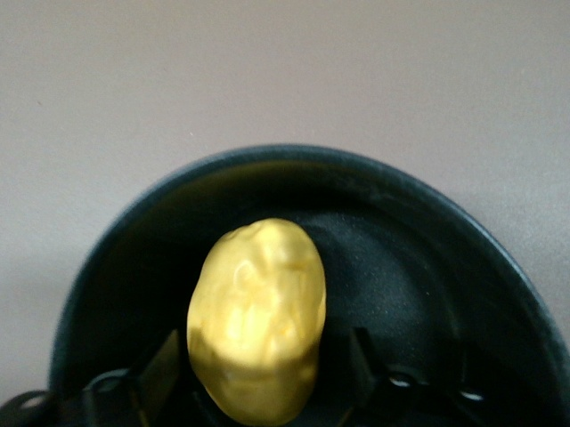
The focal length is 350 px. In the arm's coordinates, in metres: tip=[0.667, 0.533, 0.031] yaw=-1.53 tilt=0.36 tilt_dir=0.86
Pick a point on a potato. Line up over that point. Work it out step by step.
Potato: pixel (256, 311)
Spot straight below the gripper: (264, 340)
Offset right in the image ~ 0.003 m
Offset up in the image ~ 0.016 m
Image right, in the arm's axes = (cos(yaw), sin(yaw)) = (cos(-1.53), sin(-1.53)) = (0.041, -0.999)
Image up, in the arm's axes = (-sin(yaw), cos(yaw)) = (0.999, 0.041)
Move = offset right * image right + offset up * image up = 0.003 * (0.041, -0.999) + 0.016 * (0.999, 0.041) = (0.016, -0.002) m
Target = tip + move = (0.667, 0.533) + (0.016, -0.002) = (0.683, 0.531) m
Length of the move = sqrt(0.016**2 + (-0.002)**2) = 0.016 m
Lined up to begin with (within 0.02 m)? 0.016 < 0.02, so yes
